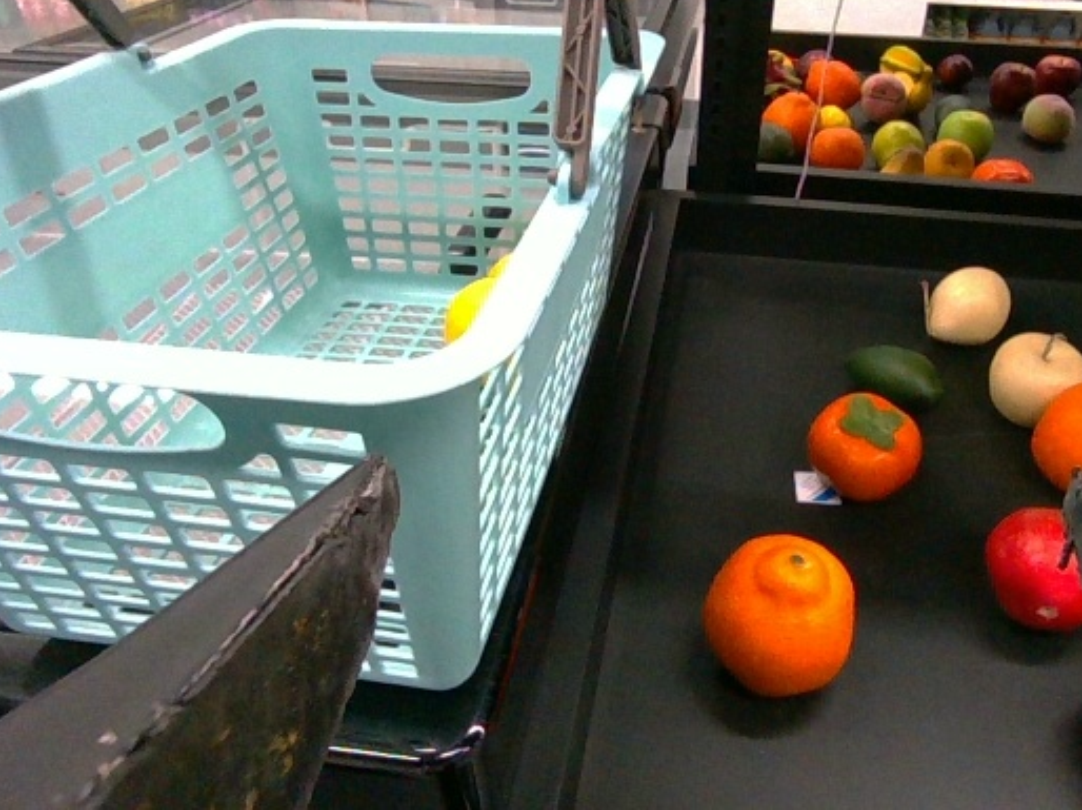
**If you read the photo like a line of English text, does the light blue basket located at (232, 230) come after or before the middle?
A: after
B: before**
B

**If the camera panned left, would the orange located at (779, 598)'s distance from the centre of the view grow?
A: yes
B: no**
A

